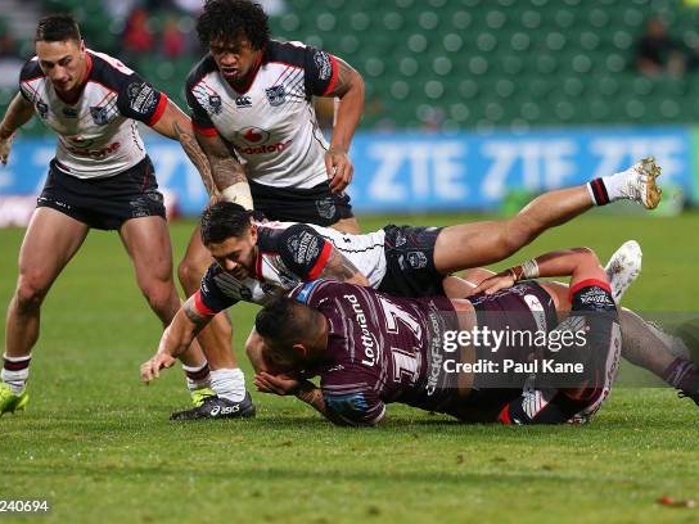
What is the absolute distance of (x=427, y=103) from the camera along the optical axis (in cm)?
5465

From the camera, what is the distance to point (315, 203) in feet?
56.3

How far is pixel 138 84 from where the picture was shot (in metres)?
16.6

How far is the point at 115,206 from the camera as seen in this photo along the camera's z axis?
668 inches

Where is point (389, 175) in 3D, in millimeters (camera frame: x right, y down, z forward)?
(680, -1456, 47280)

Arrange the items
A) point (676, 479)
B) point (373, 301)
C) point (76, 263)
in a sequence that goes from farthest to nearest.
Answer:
1. point (76, 263)
2. point (373, 301)
3. point (676, 479)

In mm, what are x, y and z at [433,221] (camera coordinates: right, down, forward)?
(1327, -638, 44403)

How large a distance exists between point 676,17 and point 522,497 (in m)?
47.6

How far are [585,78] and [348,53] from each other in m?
4.76

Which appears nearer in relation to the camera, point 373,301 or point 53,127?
point 373,301

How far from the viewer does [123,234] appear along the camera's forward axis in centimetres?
1713

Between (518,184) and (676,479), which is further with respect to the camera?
(518,184)

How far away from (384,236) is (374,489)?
4498 mm

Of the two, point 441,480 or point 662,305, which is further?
point 662,305

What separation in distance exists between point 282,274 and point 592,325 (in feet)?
5.33

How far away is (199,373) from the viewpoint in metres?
17.2

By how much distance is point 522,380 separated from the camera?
14740mm

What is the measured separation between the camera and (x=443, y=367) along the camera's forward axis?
47.1ft

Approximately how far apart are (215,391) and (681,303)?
35.9ft

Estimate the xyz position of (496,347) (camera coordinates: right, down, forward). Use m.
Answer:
(0.76, 0.44, 14.58)

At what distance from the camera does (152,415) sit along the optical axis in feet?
53.9

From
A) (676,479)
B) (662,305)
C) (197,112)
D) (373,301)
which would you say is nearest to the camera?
(676,479)

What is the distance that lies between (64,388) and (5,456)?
606 cm
